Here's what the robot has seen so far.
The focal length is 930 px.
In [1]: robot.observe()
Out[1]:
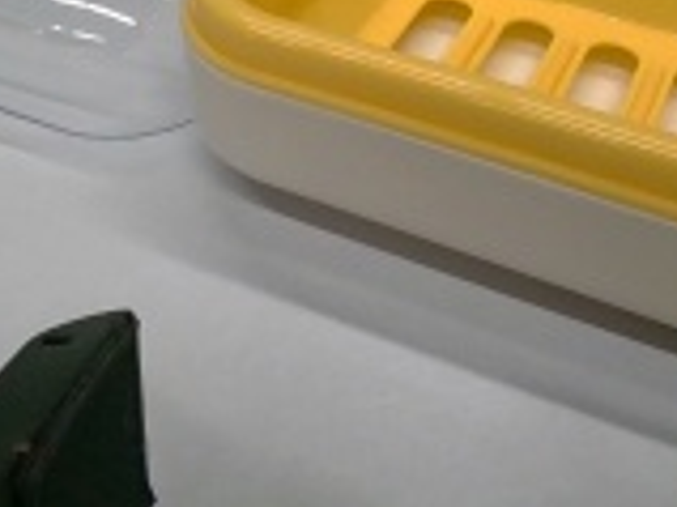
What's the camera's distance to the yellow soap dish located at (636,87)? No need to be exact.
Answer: 18 cm from the camera.
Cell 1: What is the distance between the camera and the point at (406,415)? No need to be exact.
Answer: That's 14 cm.
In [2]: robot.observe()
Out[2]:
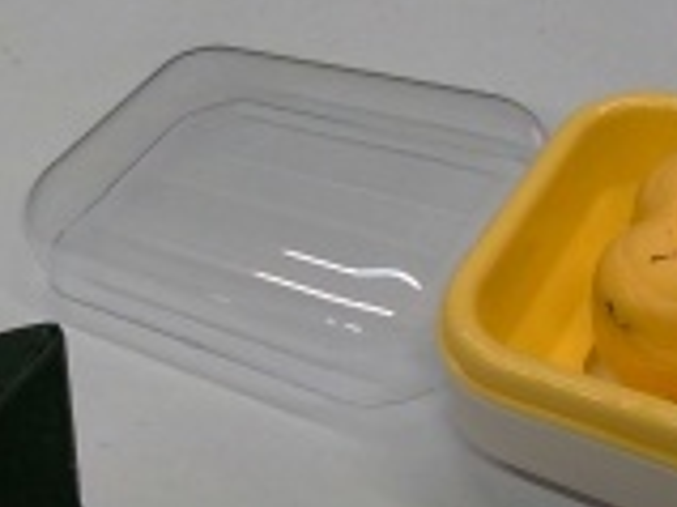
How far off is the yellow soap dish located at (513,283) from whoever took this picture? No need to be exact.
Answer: Around 19 cm.
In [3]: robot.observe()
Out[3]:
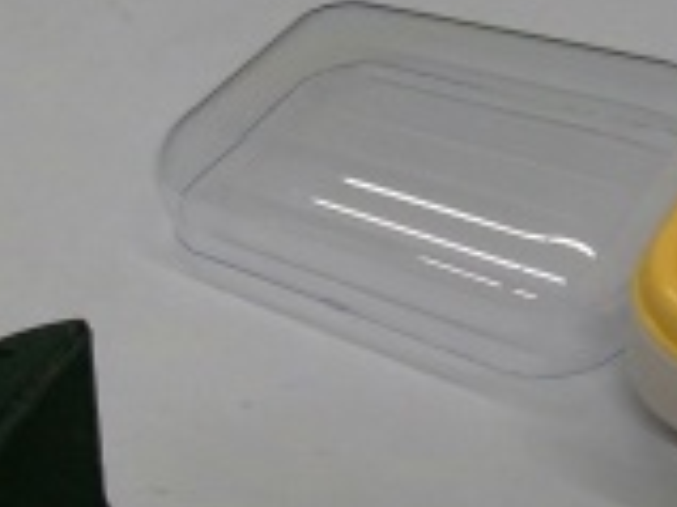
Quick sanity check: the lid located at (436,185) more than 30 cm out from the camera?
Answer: no
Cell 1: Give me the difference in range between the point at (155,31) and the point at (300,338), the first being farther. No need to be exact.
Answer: It's 6 cm farther away.
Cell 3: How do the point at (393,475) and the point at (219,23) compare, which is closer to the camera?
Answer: I'd say the point at (393,475).
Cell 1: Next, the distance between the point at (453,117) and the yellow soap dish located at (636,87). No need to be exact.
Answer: About 7 cm, straight-line.
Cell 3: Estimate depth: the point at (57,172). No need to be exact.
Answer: Around 28 cm.
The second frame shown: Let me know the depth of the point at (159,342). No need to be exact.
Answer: 24 cm.
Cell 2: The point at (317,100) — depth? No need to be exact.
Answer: Roughly 30 cm.
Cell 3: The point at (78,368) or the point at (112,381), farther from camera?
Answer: The point at (112,381), it's more distant.
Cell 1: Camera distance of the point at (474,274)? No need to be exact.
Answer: 16 cm.
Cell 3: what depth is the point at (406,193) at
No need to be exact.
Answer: Estimated at 25 cm.
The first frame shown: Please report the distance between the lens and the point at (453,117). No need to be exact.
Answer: Estimated at 13 cm.
